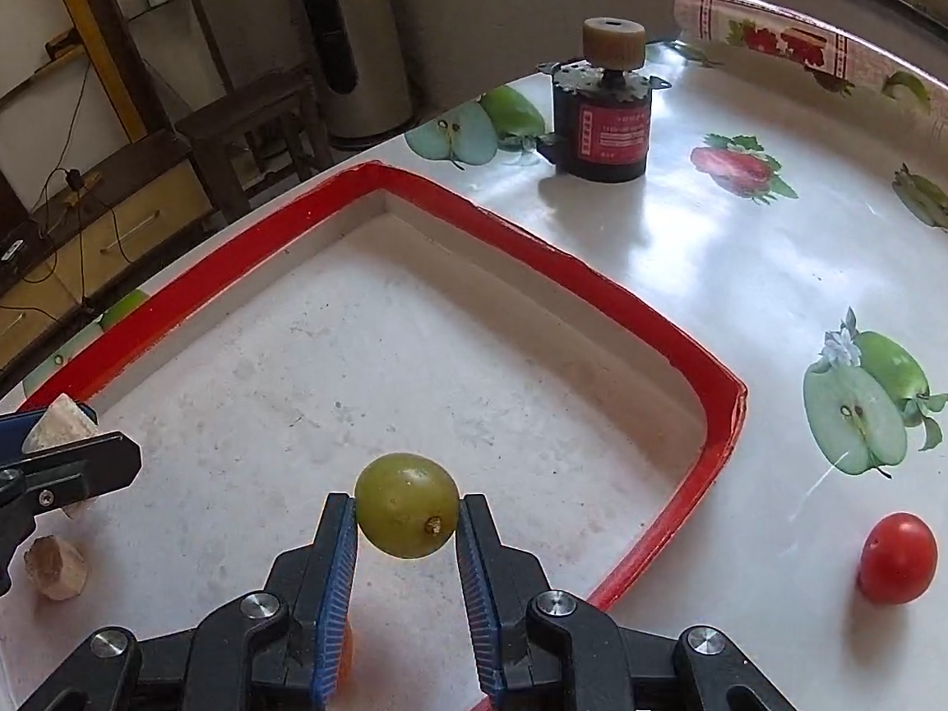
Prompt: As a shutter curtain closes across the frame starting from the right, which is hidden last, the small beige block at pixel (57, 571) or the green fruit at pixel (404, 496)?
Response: the small beige block

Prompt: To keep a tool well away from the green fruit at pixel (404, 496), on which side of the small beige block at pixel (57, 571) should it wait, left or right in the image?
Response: left

